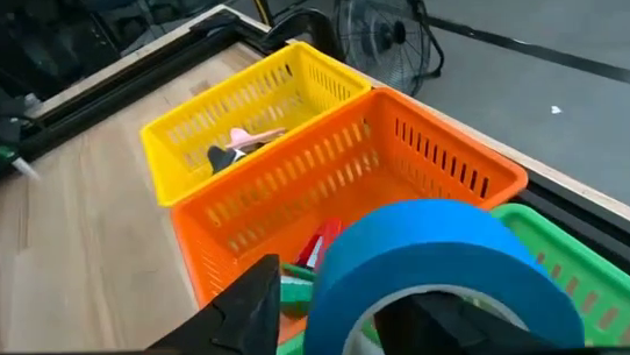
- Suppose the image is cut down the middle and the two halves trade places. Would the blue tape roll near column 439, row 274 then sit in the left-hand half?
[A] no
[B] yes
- B
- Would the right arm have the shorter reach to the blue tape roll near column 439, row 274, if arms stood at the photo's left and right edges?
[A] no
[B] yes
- B
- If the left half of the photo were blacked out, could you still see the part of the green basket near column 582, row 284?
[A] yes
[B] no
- A
